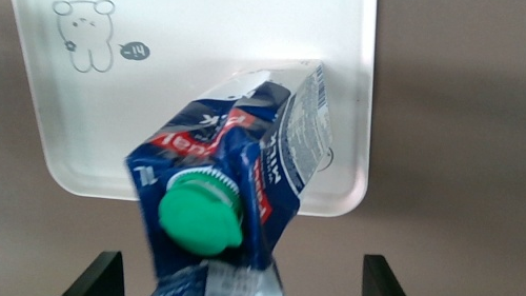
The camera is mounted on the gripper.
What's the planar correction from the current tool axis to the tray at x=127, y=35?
left by 11.4 centimeters; up by 10.7 centimeters
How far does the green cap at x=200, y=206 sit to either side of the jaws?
left by 1.6 centimeters
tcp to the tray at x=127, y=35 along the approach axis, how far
20.4 centimeters
